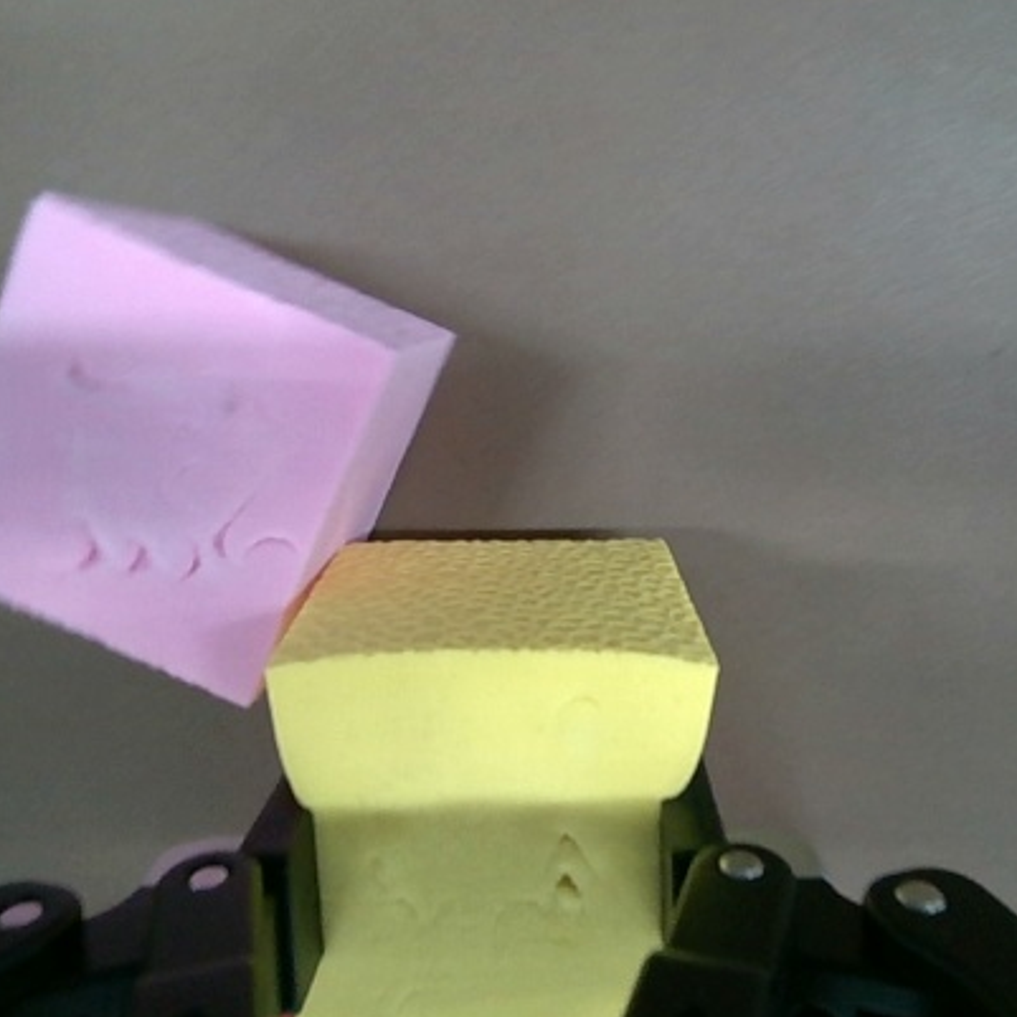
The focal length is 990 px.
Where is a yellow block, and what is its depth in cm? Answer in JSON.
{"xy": [493, 703], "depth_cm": 13.0}
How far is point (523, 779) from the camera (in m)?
0.132
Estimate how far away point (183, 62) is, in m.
0.202
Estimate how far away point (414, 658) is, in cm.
12.8
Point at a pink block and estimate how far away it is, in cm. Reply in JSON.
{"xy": [188, 417], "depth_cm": 15.0}
